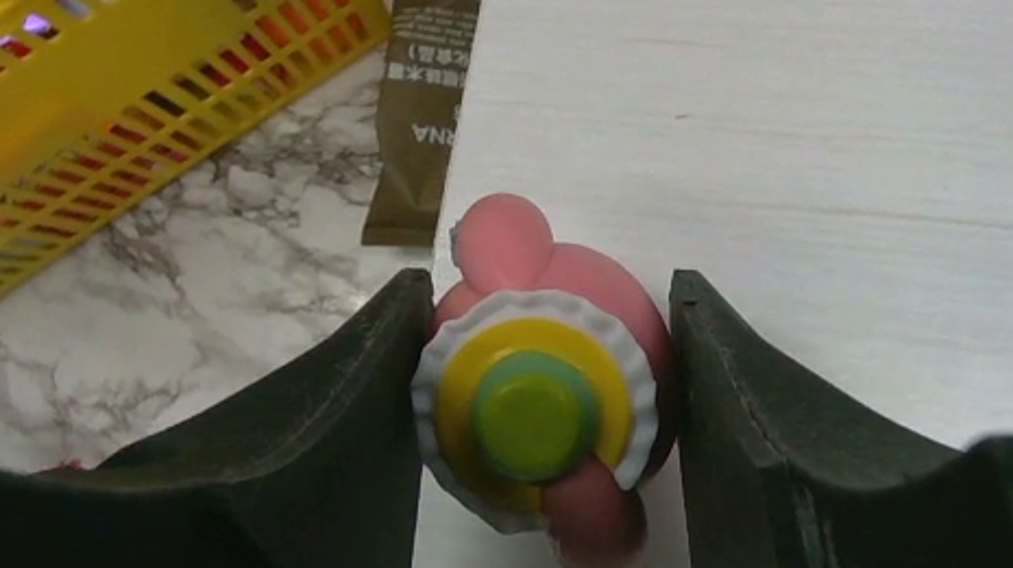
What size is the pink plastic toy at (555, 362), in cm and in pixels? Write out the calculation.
Physical size: about 4.2 cm
Opposite edges: (512, 530), (586, 248)
Apparent size = sqrt((586 - 512)^2 + (530 - 248)^2) = 292 px
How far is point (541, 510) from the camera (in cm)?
11.5
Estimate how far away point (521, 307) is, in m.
0.12
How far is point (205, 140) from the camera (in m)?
0.57
